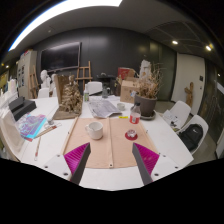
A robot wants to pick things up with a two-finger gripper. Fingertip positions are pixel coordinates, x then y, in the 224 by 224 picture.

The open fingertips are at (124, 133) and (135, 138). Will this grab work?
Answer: No

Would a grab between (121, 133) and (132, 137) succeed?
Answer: No

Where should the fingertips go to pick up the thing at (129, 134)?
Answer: [[125, 131], [136, 135]]

